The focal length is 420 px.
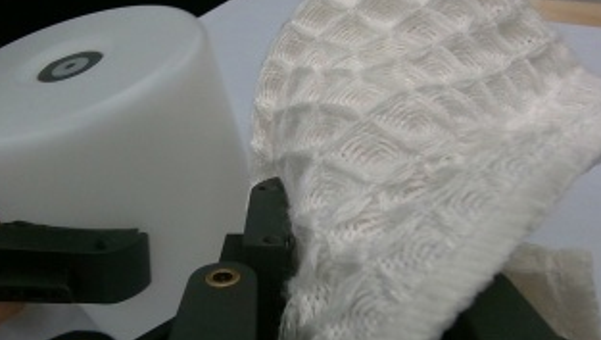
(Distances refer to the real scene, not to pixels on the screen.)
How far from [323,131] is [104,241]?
0.07m

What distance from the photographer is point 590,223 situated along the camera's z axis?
7.94 inches

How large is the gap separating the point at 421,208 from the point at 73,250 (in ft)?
0.28

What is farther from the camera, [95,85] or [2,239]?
[95,85]

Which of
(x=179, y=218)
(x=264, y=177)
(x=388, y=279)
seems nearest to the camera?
(x=388, y=279)

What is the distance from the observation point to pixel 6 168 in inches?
4.38

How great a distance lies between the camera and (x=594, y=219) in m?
0.20

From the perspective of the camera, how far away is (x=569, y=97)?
3.15 inches

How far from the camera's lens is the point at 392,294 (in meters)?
0.06

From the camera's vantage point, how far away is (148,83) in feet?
0.40

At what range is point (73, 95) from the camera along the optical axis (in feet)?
0.40

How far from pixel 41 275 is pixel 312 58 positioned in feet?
0.29

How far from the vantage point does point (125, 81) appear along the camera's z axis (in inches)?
4.85

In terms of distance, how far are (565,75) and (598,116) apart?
12mm

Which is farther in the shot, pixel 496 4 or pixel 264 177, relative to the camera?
pixel 264 177

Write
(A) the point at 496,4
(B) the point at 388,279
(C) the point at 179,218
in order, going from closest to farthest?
(B) the point at 388,279 < (A) the point at 496,4 < (C) the point at 179,218

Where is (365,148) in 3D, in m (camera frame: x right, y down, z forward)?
(0.012, -0.004, 0.081)

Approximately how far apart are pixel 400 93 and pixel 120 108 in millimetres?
78

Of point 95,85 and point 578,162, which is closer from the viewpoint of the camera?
point 578,162

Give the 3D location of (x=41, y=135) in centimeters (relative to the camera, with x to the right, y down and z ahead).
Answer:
(-6.9, -0.9, 11.0)

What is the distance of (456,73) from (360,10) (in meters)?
0.02

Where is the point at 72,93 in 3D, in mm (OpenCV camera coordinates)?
(-68, -23, 123)

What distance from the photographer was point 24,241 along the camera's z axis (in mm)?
104
